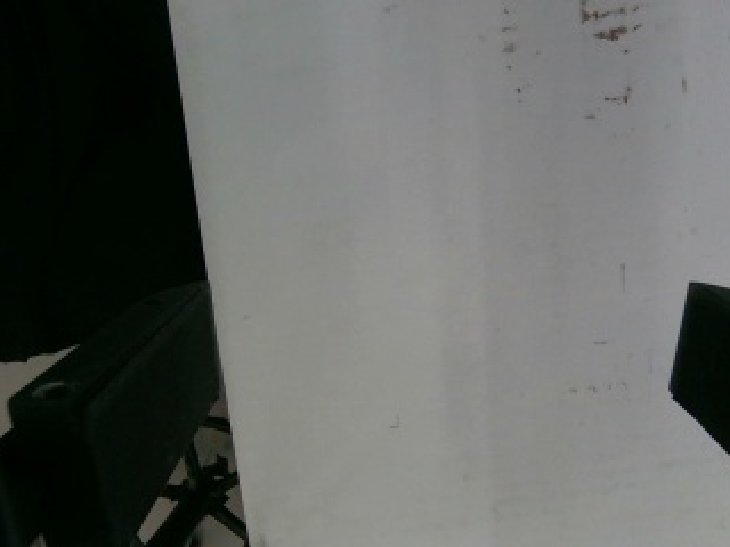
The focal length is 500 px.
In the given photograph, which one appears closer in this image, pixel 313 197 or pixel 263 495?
pixel 313 197

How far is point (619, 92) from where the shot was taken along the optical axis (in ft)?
0.843

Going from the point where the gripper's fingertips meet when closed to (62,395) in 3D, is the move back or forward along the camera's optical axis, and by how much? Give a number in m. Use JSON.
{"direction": "back", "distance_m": 0.047}

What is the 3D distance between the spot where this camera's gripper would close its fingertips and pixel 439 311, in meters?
0.175

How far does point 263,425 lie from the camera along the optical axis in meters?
0.306

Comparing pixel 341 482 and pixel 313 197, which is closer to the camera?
pixel 313 197

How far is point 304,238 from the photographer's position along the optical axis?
11.34 inches

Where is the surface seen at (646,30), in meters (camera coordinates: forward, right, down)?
(0.251, 0.149, -0.129)

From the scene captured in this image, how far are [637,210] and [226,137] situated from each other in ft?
0.765

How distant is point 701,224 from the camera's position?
26.0 centimetres

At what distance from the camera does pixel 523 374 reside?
283 millimetres

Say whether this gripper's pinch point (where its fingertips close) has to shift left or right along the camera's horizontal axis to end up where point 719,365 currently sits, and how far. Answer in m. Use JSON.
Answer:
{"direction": "right", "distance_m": 0.045}

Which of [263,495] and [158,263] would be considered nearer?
[263,495]

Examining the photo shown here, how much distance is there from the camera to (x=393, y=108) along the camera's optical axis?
27.3 cm

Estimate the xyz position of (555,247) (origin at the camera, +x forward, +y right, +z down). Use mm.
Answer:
(271, 107, -15)

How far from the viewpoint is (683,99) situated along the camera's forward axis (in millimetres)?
253

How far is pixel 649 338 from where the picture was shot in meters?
0.271

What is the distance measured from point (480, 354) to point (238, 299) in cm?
14.5

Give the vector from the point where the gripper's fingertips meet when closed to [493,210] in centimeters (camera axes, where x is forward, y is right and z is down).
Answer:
(16.1, 5.6, -4.1)

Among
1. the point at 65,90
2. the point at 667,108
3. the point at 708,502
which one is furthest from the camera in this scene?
the point at 65,90

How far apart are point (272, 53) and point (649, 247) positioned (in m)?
0.235

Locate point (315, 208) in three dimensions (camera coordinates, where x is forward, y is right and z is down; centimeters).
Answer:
(28.5, -2.7, -3.7)

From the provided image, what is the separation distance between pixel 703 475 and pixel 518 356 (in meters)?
0.131

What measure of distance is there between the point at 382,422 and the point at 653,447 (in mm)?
160

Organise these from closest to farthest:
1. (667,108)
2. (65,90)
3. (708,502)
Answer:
(667,108), (708,502), (65,90)

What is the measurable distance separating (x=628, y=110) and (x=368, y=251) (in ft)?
0.529

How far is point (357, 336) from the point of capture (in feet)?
0.957
